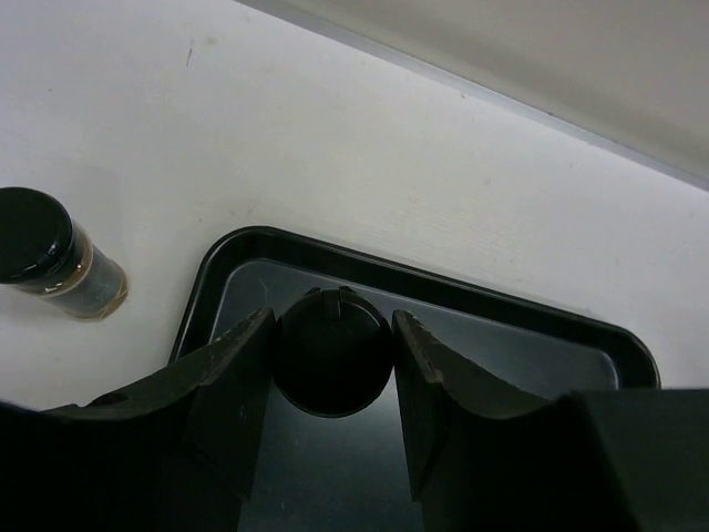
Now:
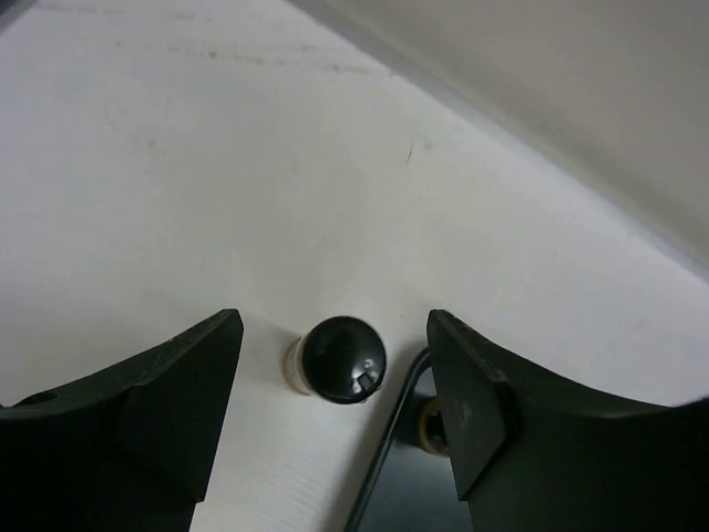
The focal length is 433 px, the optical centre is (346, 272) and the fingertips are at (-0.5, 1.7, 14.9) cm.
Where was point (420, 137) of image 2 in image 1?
[201, 32]
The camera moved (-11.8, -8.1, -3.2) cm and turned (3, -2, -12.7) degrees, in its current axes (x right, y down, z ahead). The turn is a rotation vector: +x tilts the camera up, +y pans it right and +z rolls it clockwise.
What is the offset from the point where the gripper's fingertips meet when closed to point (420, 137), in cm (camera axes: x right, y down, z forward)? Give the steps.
Match in image 1: (201, 32)
Lens distortion: small
Corrected for the turn = (201, 32) rotated by (-3, 2, 12.7) degrees = (273, 39)
Disparity in x = 273 - 420 = -147 px
Pixels from centre = 273 - 346 = -73 px
Depth = (focal length * move right - pixels from centre * move ahead) / disparity = (433 * (-11.8) - (-73) * (-3.2)) / (-147) = (-5109.4 - 233.6) / (-147) = -5343 / (-147) = 36.3 cm
Right of the camera = (x - centre x) * depth / focal length = (420 - 346) * 36.3 / 433 = 6.2 cm
Down from the camera = (y - centre y) * depth / focal length = (137 - 272) * 36.3 / 433 = -11.3 cm
Offset = (right, down, depth) - fingertips = (6.2, -11.3, 36.3) - (-0.5, 1.7, 14.9) = (6.7, -13.0, 21.4) cm
Between the fingers? no
